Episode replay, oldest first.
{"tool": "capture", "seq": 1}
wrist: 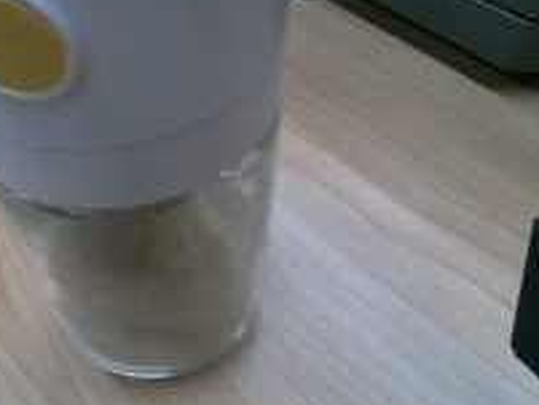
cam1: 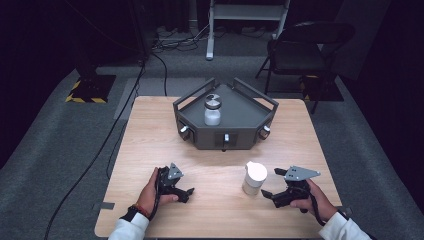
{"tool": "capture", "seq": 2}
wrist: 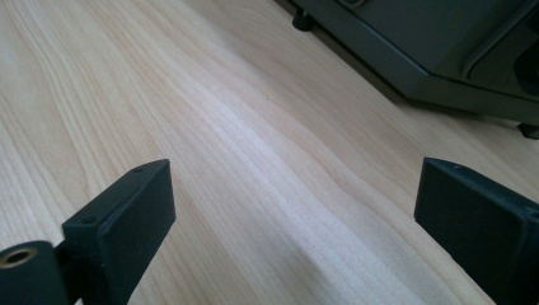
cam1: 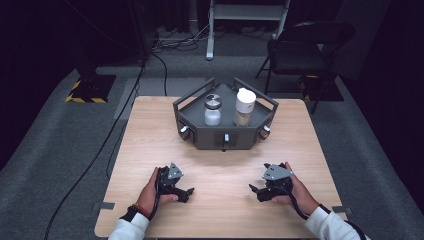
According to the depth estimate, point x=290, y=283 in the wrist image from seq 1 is 17 cm from the camera.
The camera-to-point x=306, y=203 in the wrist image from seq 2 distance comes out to 18 cm.
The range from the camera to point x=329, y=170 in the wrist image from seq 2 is 20 cm.
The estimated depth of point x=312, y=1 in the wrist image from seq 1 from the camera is 26 cm.
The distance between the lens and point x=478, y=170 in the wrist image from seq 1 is 20 cm.
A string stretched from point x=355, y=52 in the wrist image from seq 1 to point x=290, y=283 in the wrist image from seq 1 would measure 11 cm.
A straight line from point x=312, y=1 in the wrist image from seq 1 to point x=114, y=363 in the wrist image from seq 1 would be 19 cm long.
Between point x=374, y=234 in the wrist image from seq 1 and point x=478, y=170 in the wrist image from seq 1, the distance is 5 cm.
